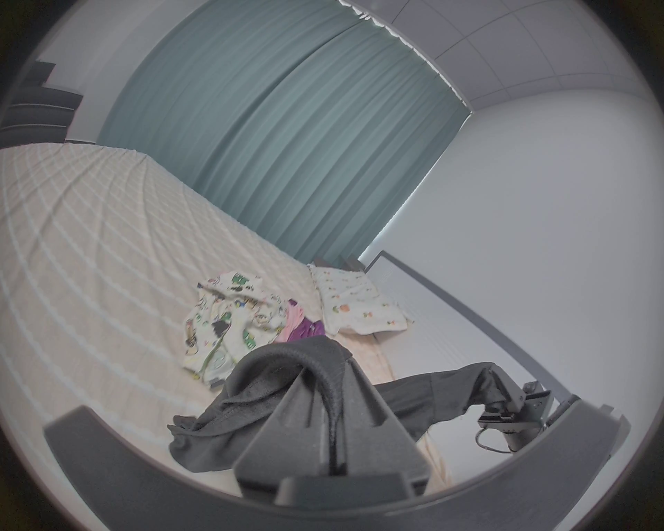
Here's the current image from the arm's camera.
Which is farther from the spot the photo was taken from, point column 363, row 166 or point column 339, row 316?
point column 363, row 166
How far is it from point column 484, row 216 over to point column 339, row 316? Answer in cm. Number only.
93.6
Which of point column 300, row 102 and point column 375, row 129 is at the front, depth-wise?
point column 300, row 102
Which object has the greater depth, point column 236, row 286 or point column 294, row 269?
point column 294, row 269
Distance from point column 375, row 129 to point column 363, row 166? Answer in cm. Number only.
37.5
